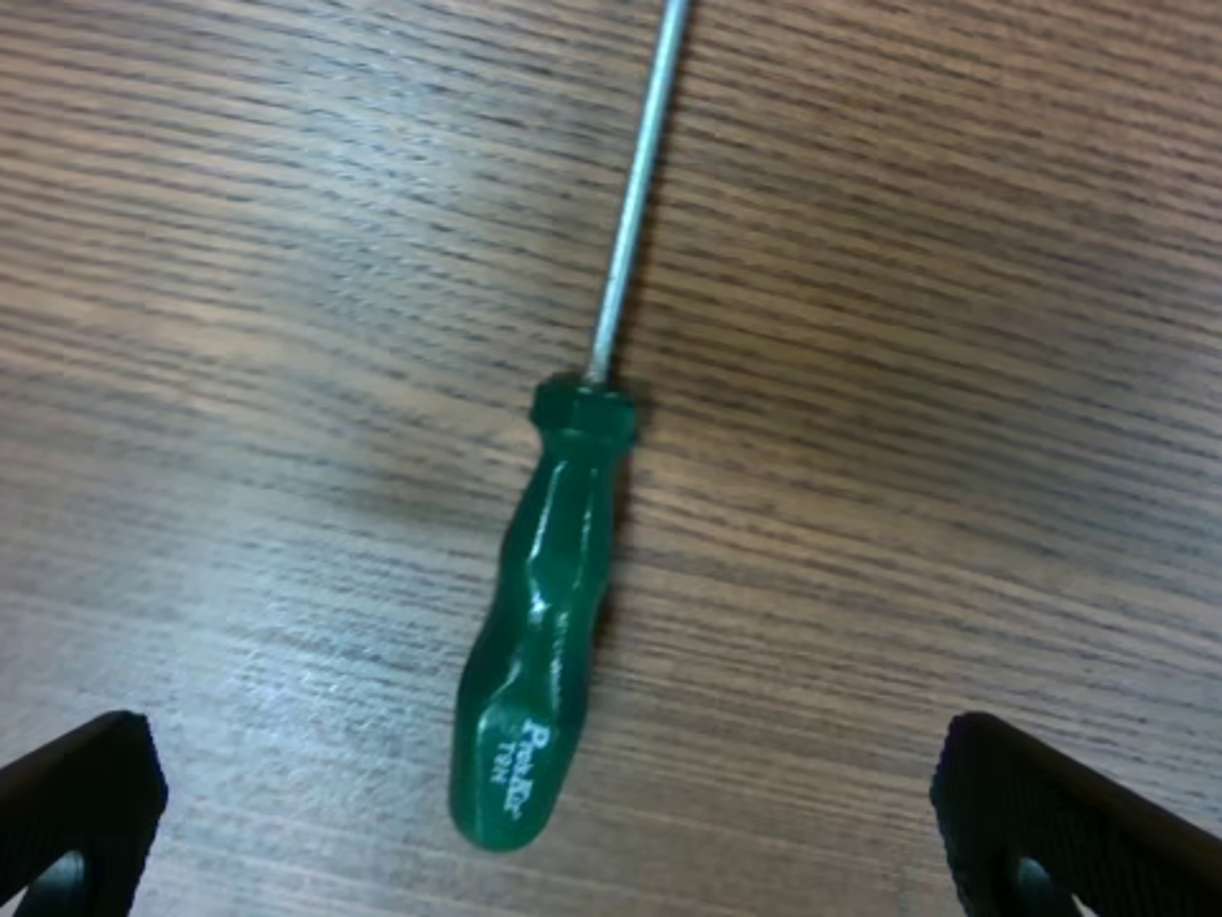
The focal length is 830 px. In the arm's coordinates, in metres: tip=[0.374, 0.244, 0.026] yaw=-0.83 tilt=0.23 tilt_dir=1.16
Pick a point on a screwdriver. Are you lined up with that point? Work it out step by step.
Screwdriver: pixel (520, 696)
Where the gripper would land: (562, 667)
Gap right in the picture ~ -0.006 m
Gap up in the picture ~ -0.004 m
Picture right, in the arm's axes = (cos(yaw), sin(yaw)) = (cos(-0.83), sin(-0.83)) = (0.675, -0.738)
Picture up, in the arm's axes = (-sin(yaw), cos(yaw)) = (0.738, 0.675)
Move = gap right * picture right + gap up * picture up = -0.006 * (0.675, -0.738) + (-0.004) * (0.738, 0.675) = (-0.007, 0.002) m
Target = tip + move = (0.374, 0.244) + (-0.007, 0.002) = (0.367, 0.246) m
Distance to move = sqrt((-0.007)**2 + 0.002**2) = 0.007 m
Lined up (within 0.02 m)? 0.007 < 0.02, so yes
